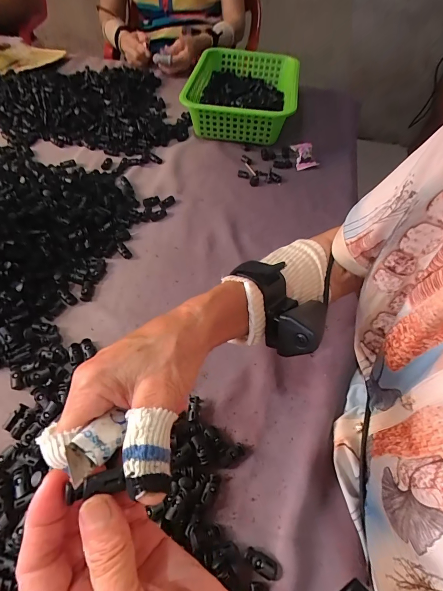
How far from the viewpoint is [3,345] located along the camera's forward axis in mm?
383

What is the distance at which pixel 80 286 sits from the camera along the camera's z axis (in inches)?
17.53

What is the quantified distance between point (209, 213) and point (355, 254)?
303 millimetres

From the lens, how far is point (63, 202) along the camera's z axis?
49.0 cm

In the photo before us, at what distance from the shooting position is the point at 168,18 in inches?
39.77

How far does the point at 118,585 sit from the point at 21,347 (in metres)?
0.310

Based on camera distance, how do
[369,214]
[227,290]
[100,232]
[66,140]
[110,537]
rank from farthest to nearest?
[66,140] > [100,232] > [369,214] > [227,290] > [110,537]

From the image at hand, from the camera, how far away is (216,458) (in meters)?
0.329

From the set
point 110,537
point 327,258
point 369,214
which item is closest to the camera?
point 110,537

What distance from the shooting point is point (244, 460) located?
1.100 ft

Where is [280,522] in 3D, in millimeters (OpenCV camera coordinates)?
(54, 208, 304)

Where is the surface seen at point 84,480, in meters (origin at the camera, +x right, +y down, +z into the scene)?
(-0.065, 0.088, 0.158)

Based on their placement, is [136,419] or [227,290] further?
[227,290]

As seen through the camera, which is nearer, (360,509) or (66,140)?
(360,509)

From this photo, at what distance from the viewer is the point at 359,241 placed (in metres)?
0.301

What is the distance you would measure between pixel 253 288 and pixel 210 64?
742mm

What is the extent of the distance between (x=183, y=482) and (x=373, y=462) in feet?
0.563

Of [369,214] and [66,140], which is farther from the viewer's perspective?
[66,140]

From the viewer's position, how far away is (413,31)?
53.52 inches

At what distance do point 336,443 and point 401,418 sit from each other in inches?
3.08

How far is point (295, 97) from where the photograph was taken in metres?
0.655

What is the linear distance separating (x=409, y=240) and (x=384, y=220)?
0.025m

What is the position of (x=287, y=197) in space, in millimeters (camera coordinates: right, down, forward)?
(117, -174, 588)
